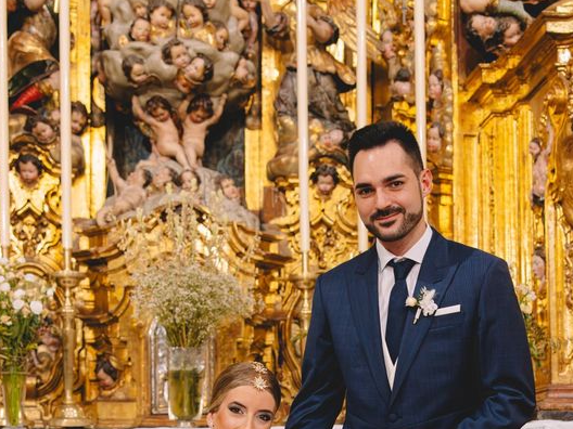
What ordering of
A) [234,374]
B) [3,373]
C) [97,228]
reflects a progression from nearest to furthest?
[234,374], [3,373], [97,228]

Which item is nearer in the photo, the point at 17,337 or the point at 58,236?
the point at 17,337

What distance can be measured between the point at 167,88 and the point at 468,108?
69.6 inches

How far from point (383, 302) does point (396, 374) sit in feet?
0.74

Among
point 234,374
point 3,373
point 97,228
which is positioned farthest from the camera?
point 97,228

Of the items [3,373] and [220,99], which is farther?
[220,99]

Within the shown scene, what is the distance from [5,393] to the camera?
4.90 metres

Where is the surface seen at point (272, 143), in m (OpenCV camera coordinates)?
(-0.08, -0.43, 6.92)

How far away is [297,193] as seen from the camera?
6.77m

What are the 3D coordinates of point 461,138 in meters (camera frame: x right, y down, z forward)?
(1.03, -0.45, 6.77)

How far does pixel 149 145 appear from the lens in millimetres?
6954

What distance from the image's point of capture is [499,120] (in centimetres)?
661

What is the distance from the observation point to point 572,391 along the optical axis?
5.33 metres

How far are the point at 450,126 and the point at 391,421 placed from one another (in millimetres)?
4127

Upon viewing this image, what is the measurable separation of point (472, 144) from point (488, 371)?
4.17 meters

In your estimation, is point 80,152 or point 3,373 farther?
point 80,152

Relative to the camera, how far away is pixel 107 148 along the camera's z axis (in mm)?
6913

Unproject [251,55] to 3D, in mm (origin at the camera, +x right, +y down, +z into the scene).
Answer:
(-212, -956, 6924)

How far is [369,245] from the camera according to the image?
6.33m

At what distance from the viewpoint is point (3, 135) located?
5348mm

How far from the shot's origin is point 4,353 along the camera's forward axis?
4922 millimetres

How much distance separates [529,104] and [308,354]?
3.69m

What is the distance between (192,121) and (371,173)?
160 inches
